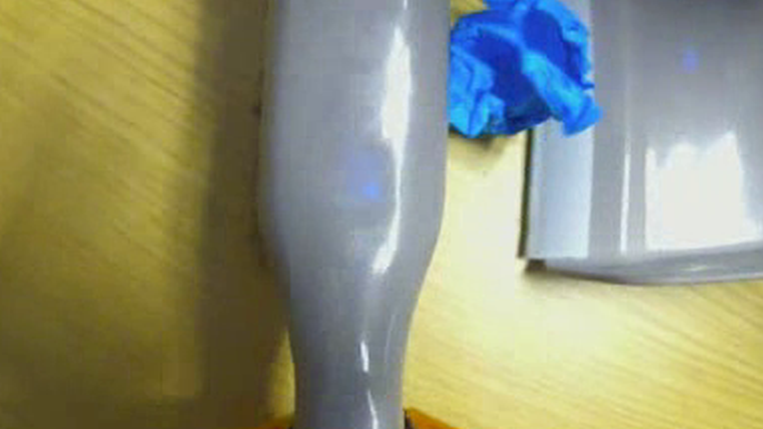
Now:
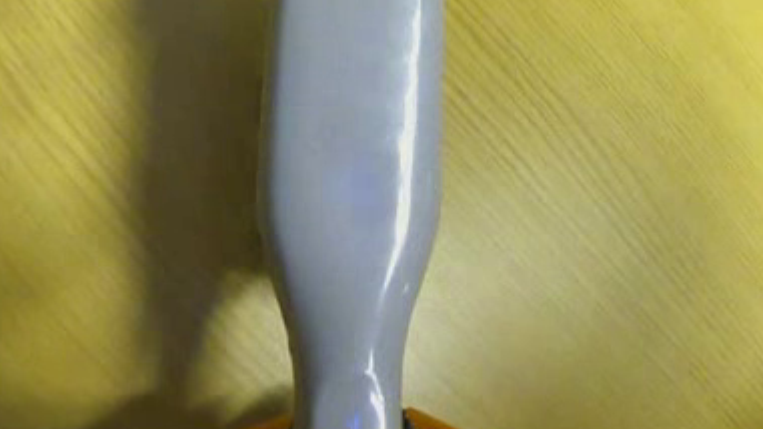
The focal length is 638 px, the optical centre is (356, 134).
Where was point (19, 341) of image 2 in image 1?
out of view
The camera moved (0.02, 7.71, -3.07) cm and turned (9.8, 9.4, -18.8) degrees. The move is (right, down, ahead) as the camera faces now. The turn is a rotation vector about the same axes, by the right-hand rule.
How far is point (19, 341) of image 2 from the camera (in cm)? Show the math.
Match in image 1: out of view, so can't triangulate
Estimated depth ≈ 13.5 cm
